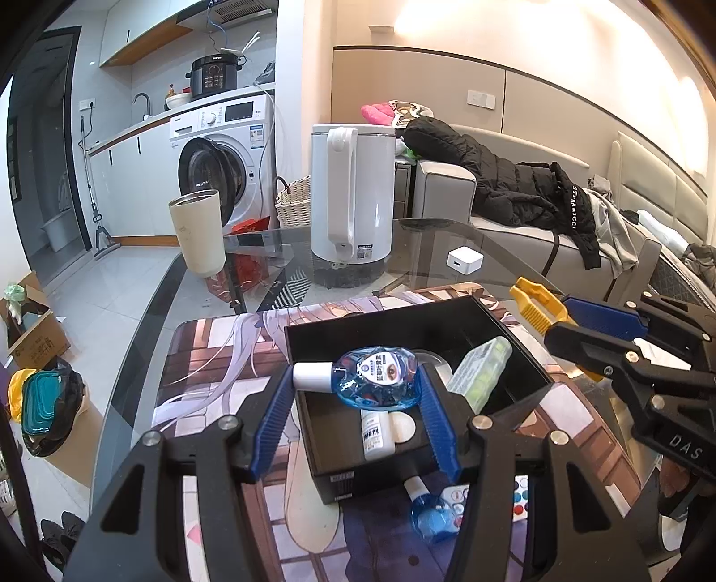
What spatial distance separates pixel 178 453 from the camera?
61mm

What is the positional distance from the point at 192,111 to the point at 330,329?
1.424 metres

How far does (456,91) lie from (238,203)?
1.357 meters

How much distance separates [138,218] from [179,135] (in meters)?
0.813

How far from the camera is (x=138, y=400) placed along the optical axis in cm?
20.2

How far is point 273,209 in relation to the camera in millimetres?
1194

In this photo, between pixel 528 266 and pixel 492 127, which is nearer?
pixel 528 266

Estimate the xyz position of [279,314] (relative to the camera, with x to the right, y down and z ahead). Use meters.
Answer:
(-0.094, 0.020, 0.327)

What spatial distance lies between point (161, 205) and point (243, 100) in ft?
2.925

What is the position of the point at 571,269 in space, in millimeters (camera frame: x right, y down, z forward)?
(909, -120, 898)

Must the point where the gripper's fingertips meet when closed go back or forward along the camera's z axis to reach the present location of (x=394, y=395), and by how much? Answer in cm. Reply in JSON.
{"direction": "back", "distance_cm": 2.3}

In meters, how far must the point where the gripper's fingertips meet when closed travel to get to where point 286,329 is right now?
0.086

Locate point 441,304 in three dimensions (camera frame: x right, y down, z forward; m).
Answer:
(0.076, 0.006, 0.237)

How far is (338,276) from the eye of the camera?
413mm

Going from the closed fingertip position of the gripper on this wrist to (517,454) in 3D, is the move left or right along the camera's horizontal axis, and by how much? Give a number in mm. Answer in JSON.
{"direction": "right", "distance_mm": 49}

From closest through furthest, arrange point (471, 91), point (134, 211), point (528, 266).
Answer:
point (528, 266) < point (471, 91) < point (134, 211)

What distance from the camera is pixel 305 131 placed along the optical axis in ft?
3.452

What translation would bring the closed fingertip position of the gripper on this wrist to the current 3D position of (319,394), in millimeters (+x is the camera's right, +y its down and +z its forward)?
(-33, 51, 101)

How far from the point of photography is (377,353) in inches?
4.71

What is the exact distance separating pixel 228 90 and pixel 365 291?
140.9 centimetres

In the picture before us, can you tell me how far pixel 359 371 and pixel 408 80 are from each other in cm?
169.1

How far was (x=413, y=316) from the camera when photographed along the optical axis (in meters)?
0.233

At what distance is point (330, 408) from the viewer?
0.220 meters

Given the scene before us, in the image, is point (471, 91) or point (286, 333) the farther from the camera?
point (471, 91)

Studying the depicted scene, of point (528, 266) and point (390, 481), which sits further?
point (528, 266)

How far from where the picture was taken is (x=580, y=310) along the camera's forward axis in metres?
0.120

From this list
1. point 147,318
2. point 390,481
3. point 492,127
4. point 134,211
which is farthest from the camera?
point 134,211
